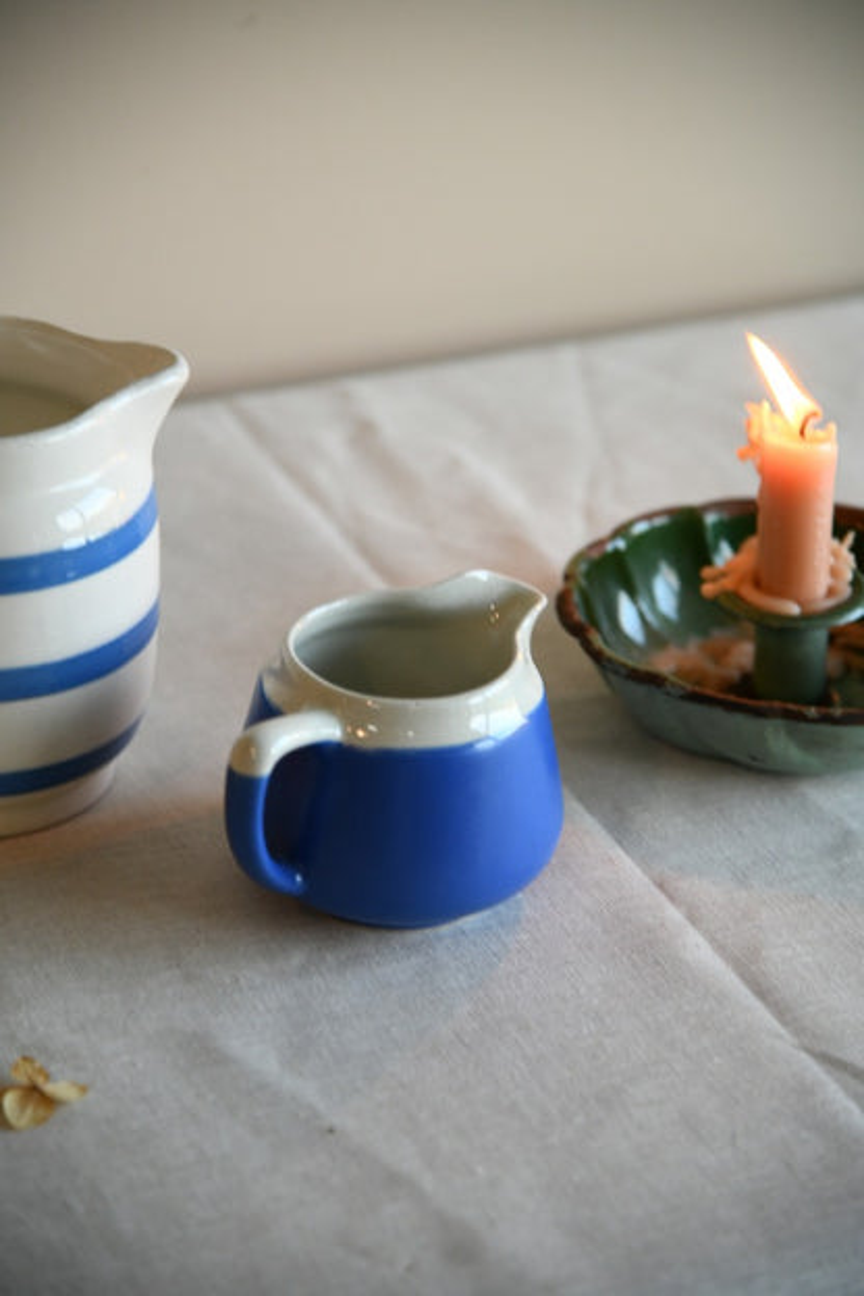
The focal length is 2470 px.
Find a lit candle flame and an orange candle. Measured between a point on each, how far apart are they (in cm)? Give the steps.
Lit candle flame: at (784, 387), depth ≈ 69.8 cm
Orange candle: at (792, 487), depth ≈ 68.9 cm
Offset in the image plane ≈ 2.9 cm
Depth offset = 69.8 - 68.9 = 0.9 cm
Straight-line distance = √(offset in the image plane² + depth offset²) = √(2.9² + 0.9²) = 3.0 cm
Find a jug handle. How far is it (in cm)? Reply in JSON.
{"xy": [256, 784], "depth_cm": 60.9}
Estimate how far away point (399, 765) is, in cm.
61.3
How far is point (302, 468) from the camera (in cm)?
92.5
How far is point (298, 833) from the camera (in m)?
0.629
